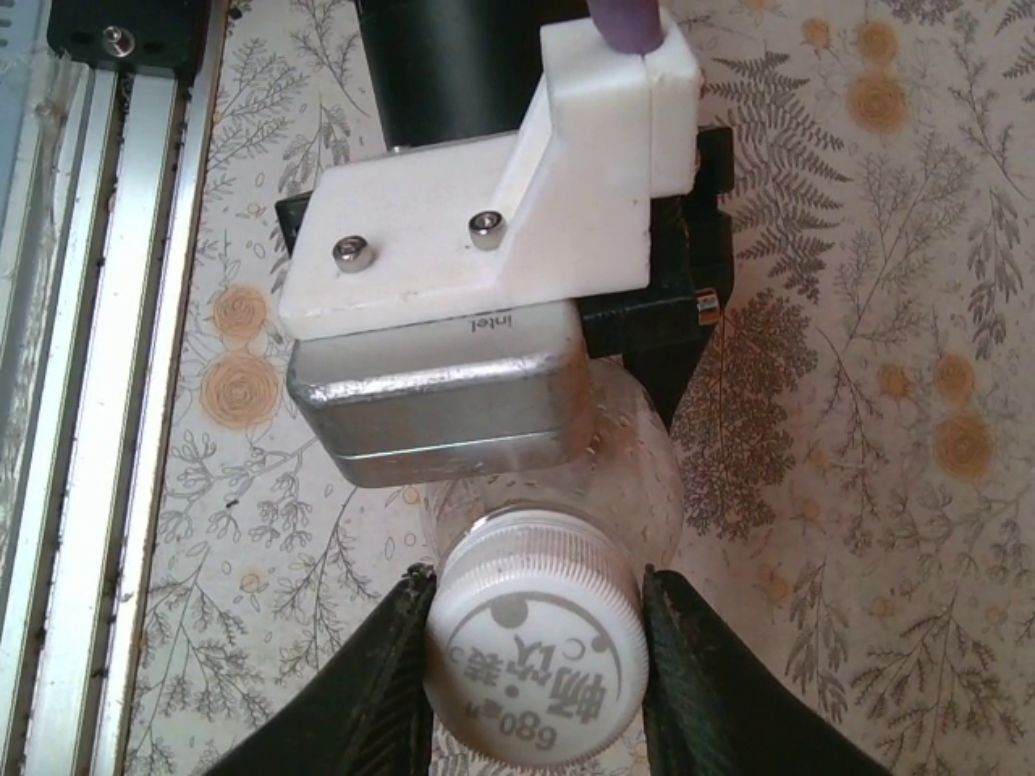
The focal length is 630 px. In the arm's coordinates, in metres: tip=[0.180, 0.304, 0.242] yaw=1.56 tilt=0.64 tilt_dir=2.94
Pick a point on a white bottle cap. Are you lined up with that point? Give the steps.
White bottle cap: at (537, 639)
Going straight down, the gripper lands at: (533, 604)
Error right in the image ≈ -0.001 m
Error up in the image ≈ -0.003 m
Image right, in the arm's axes = (cos(yaw), sin(yaw)) = (cos(1.56), sin(1.56)) = (0.011, 1.000)
Image up, in the arm's axes = (-sin(yaw), cos(yaw)) = (-1.000, 0.011)
Move = error right × image right + error up × image up = -0.001 × (0.011, 1.000) + (-0.003) × (-1.000, 0.011) = (0.003, -0.001) m
New position = tip + move = (0.180, 0.304) + (0.003, -0.001) = (0.183, 0.303) m
Distance to move = √(0.003² + (-0.001)²) = 0.003 m
Lined up (within 0.02 m)? 0.003 < 0.02, so yes
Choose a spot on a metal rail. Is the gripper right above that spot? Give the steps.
Metal rail: at (65, 404)
Going straight down, the gripper lands at: (533, 604)
Error right in the image ≈ -0.199 m
Error up in the image ≈ 0.062 m
Image right, in the arm's axes = (cos(yaw), sin(yaw)) = (cos(1.56), sin(1.56)) = (0.011, 1.000)
Image up, in the arm's axes = (-sin(yaw), cos(yaw)) = (-1.000, 0.011)
Move = error right × image right + error up × image up = -0.199 × (0.011, 1.000) + 0.062 × (-1.000, 0.011) = (-0.064, -0.198) m
New position = tip + move = (0.180, 0.304) + (-0.064, -0.198) = (0.116, 0.106) m
Distance to move = √((-0.064)² + (-0.198)²) = 0.208 m
Lined up (within 0.02 m)? 0.208 ≥ 0.02, so no
